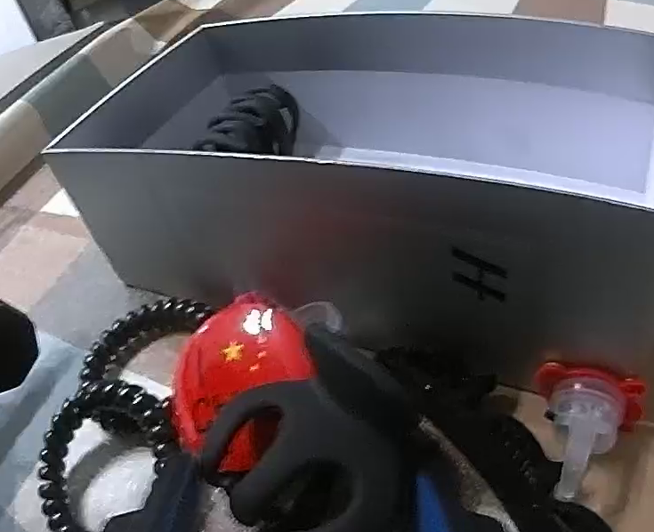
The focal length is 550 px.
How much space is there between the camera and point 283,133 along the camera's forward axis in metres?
0.193

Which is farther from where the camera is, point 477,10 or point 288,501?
point 477,10

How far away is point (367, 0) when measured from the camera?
0.394m

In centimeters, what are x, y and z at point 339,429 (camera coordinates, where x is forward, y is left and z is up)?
(10.6, -0.3, -3.2)

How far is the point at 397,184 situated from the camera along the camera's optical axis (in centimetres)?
10.9

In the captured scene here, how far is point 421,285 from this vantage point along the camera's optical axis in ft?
0.413

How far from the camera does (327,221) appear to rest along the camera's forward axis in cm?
12.5

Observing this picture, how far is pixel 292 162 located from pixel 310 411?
53mm

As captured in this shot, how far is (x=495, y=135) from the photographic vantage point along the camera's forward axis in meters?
0.193

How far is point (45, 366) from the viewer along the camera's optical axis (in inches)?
7.13

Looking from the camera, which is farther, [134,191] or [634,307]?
[134,191]

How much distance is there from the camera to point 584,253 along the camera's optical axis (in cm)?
9.8

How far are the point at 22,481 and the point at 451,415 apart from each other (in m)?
0.133

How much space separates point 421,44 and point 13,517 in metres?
0.208

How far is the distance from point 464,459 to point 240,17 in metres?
0.413

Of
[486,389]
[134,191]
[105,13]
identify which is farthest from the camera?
[105,13]

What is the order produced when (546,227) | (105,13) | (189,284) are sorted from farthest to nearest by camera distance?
(105,13) → (189,284) → (546,227)

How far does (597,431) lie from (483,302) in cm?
4.0

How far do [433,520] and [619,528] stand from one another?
0.051 metres

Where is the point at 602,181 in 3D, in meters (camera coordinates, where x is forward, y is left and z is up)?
(0.181, -0.100, 0.033)

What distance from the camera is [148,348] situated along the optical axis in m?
0.176

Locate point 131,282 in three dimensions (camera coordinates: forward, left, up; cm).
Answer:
(19.9, 7.4, -0.5)
